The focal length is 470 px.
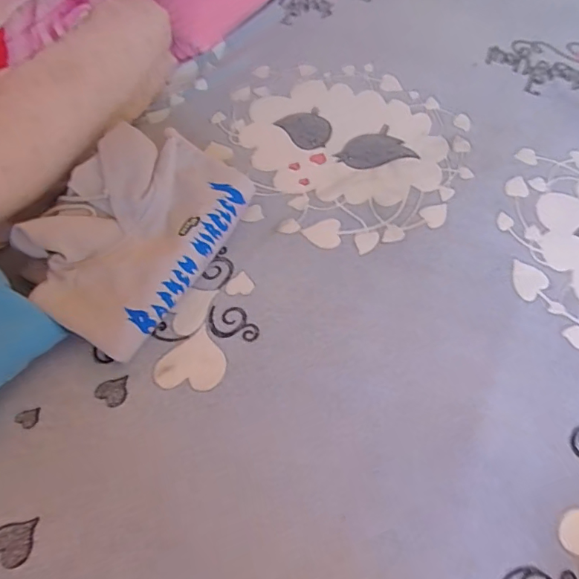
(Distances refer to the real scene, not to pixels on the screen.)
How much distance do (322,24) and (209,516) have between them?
106.4 centimetres

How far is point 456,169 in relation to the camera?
851 mm

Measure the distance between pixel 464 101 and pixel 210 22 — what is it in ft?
1.943

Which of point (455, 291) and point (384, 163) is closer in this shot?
point (455, 291)

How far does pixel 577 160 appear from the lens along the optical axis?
845 millimetres

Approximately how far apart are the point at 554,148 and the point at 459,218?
0.852 ft

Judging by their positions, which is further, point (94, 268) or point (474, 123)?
point (474, 123)

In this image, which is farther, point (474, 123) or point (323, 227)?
point (474, 123)

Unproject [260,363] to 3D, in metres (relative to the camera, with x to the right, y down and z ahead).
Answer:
(-0.042, 0.106, 0.689)

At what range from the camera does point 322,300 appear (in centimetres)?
73.3

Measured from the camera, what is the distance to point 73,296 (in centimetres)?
69.7

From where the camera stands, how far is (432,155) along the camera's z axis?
0.865 metres

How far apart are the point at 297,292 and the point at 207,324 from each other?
0.485 ft

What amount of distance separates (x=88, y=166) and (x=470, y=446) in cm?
70.9

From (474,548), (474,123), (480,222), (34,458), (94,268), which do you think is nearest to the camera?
(474,548)

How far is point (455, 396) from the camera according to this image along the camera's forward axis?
0.654m

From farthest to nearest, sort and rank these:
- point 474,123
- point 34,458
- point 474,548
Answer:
point 474,123 → point 34,458 → point 474,548

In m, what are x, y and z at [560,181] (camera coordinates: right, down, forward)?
(0.486, -0.194, 0.822)

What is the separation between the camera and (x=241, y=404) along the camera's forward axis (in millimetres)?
664

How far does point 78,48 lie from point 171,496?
27.92 inches

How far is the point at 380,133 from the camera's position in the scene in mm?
904

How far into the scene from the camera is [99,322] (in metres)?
0.689

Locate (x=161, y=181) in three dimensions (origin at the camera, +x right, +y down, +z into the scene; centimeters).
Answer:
(-20.8, -17.6, 74.6)
